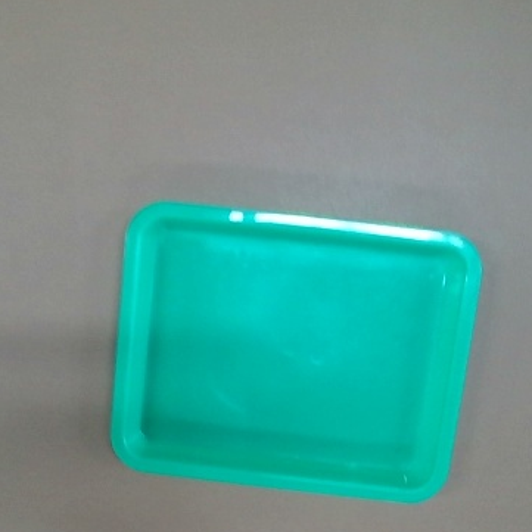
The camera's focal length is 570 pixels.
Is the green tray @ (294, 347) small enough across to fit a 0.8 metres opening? yes
